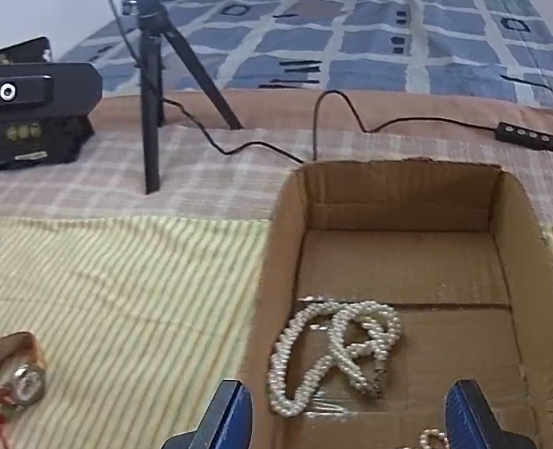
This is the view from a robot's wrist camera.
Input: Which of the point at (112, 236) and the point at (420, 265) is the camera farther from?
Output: point at (112, 236)
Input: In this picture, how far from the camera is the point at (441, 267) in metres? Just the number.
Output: 0.348
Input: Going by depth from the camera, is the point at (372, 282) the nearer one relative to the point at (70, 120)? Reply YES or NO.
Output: YES
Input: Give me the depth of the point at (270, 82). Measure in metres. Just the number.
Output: 0.679
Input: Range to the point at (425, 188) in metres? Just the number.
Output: 0.365
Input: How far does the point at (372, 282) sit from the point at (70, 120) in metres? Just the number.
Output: 0.412
